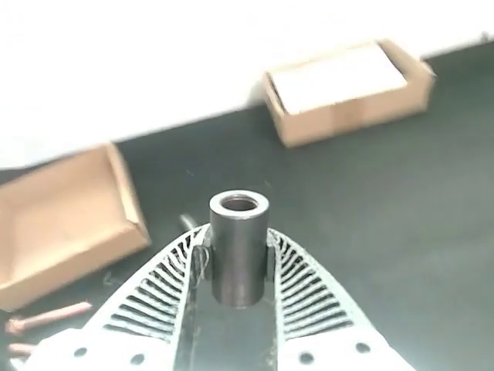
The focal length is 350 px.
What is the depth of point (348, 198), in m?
0.38
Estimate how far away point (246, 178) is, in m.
0.43
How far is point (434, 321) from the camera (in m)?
0.28
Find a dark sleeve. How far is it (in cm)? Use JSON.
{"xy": [238, 250], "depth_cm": 11.6}
